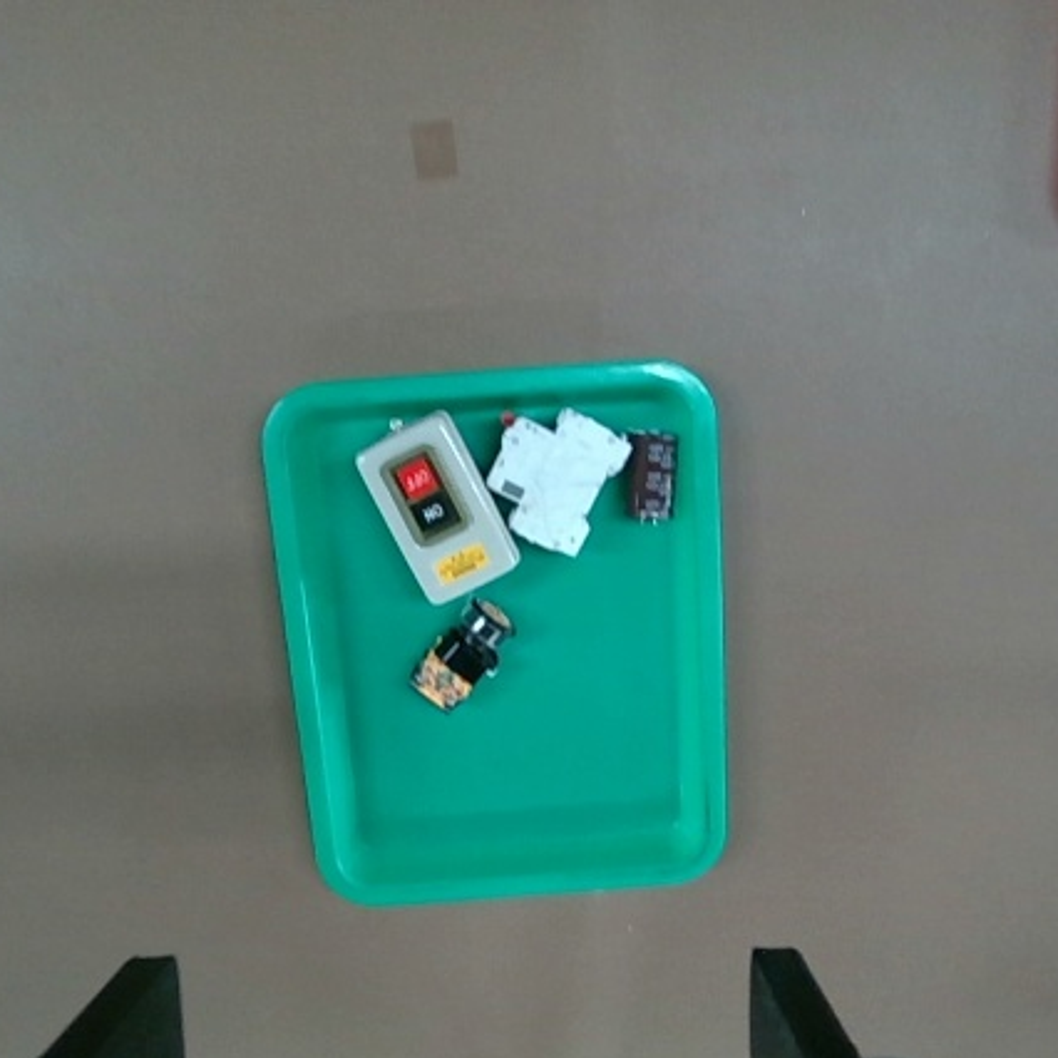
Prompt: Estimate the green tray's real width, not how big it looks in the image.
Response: 10.5 inches

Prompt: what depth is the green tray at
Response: 25.1 inches

